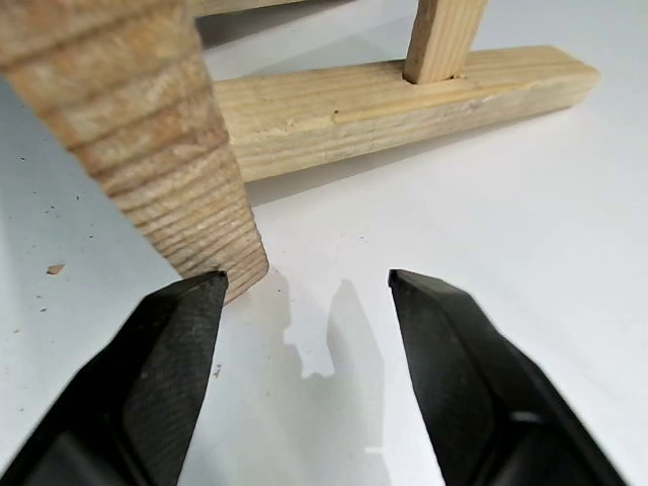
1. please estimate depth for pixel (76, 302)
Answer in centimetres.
12.3 cm
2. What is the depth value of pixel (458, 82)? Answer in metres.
0.158 m
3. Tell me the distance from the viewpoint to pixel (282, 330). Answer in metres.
0.126 m
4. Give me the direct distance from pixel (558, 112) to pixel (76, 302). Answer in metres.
0.288 m
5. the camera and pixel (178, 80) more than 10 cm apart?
No
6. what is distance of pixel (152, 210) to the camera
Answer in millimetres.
76 mm
